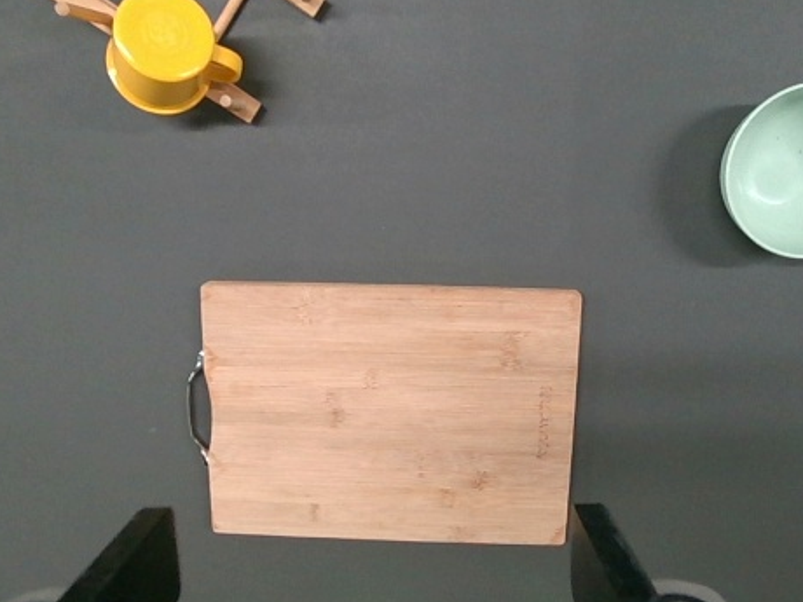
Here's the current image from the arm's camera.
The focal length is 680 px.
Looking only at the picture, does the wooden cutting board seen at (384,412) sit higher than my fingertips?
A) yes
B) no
A)
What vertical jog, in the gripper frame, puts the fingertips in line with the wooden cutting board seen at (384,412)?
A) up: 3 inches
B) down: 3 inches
B)
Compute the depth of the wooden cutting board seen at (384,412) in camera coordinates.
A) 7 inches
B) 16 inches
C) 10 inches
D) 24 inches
D)
